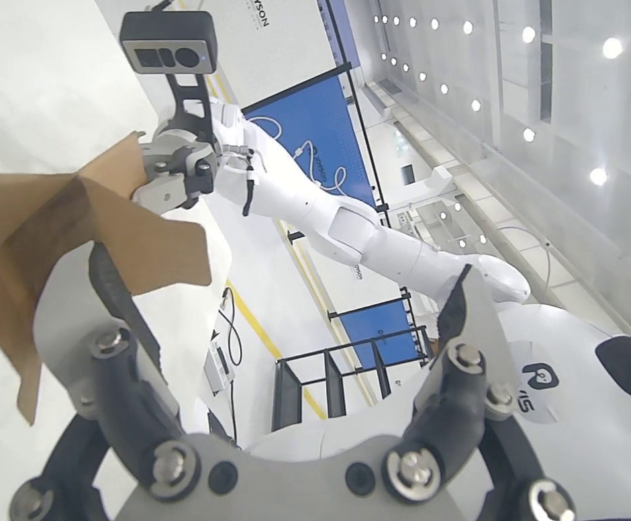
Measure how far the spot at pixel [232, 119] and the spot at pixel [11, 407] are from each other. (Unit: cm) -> Roughly 35.7 centimeters
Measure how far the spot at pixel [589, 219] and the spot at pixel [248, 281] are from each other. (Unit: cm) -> Roughly 436.3 centimeters
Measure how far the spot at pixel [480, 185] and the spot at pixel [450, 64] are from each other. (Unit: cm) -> Roughly 212.5 centimeters
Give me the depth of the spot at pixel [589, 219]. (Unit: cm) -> Roughly 407.7 centimeters
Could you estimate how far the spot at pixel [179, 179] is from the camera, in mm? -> Roughly 227 millimeters
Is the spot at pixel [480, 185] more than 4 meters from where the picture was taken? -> Yes
